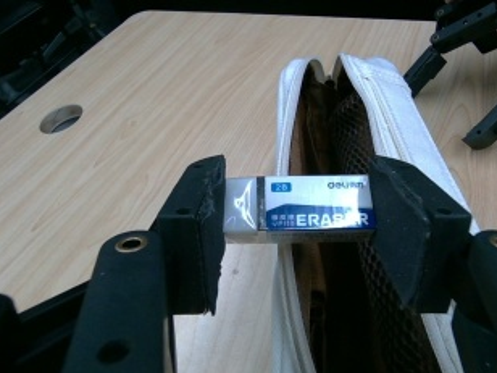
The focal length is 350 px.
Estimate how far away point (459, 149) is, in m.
0.271
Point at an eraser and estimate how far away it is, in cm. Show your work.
Pixel: (299, 209)
Edges: (300, 176), (300, 241)
Span in pixels = 241 − 176 = 65 px
Real span ≈ 1.9 cm
Distance = focal length × real span / span in pixels = 350 × 1.9 / 65 = 10.2 cm
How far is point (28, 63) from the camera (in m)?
1.623
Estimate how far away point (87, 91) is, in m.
0.418
